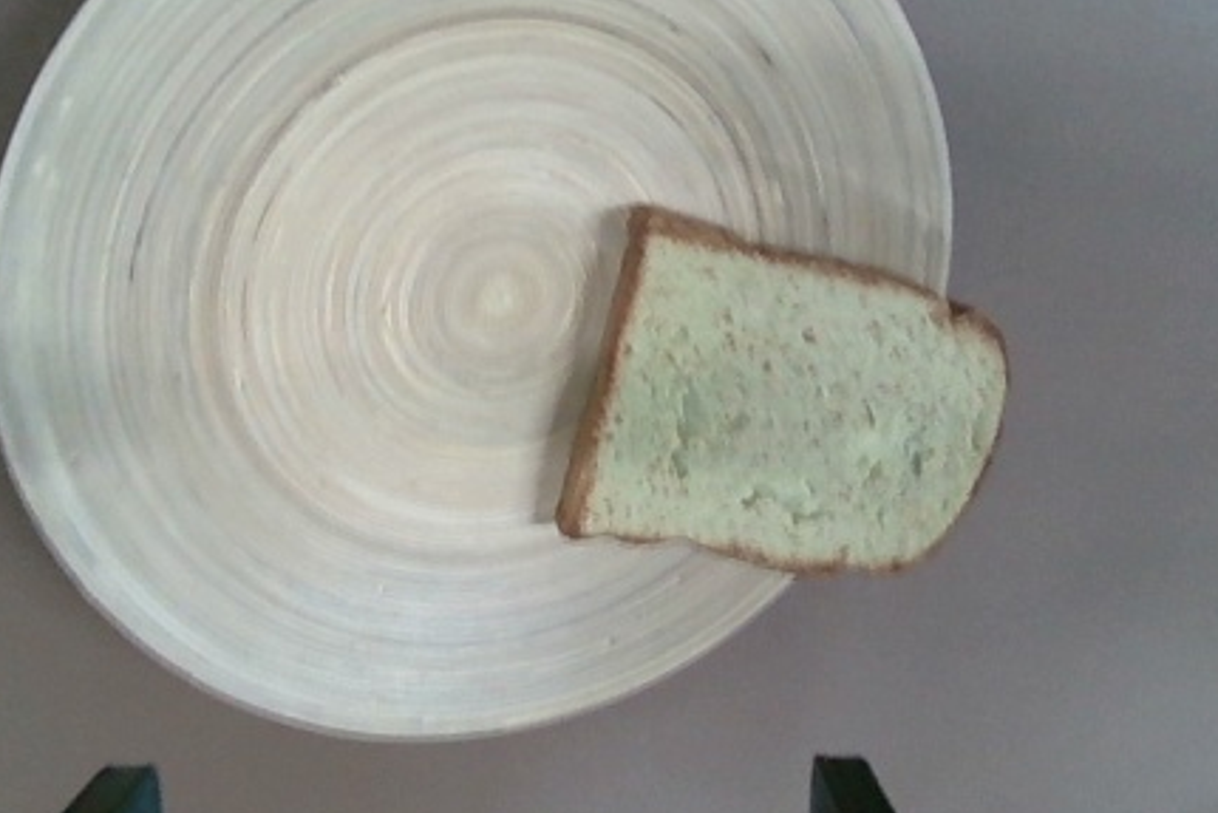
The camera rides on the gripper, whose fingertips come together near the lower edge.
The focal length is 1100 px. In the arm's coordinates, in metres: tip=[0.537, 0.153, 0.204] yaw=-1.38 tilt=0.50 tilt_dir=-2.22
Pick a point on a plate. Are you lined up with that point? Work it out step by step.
Plate: at (335, 148)
Going straight down, the gripper lands at: (297, 300)
Offset right in the picture ≈ 0.017 m
Offset up in the picture ≈ 0.046 m
Picture right, in the arm's axes = (cos(yaw), sin(yaw)) = (cos(-1.38), sin(-1.38)) = (0.190, -0.982)
Picture up, in the arm's axes = (-sin(yaw), cos(yaw)) = (0.982, 0.190)
Move = offset right × picture right + offset up × picture up = 0.017 × (0.190, -0.982) + 0.046 × (0.982, 0.190) = (0.048, -0.008) m
Target = tip + move = (0.537, 0.153) + (0.048, -0.008) = (0.585, 0.145) m
Length of the move = √(0.048² + (-0.008)²) = 0.049 m
Lined up (within 0.02 m)? 0.049 ≥ 0.02, so no
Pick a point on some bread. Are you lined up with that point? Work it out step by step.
Bread: at (794, 409)
Going straight down, the gripper lands at: (297, 300)
Offset right in the picture ≈ 0.156 m
Offset up in the picture ≈ -0.051 m
Picture right, in the arm's axes = (cos(yaw), sin(yaw)) = (cos(-1.38), sin(-1.38)) = (0.190, -0.982)
Picture up, in the arm's axes = (-sin(yaw), cos(yaw)) = (0.982, 0.190)
Move = offset right × picture right + offset up × picture up = 0.156 × (0.190, -0.982) + (-0.051) × (0.982, 0.190) = (-0.020, -0.163) m
Target = tip + move = (0.537, 0.153) + (-0.020, -0.163) = (0.517, -0.010) m
Length of the move = √((-0.020)² + (-0.163)²) = 0.164 m
Lined up (within 0.02 m)? 0.164 ≥ 0.02, so no
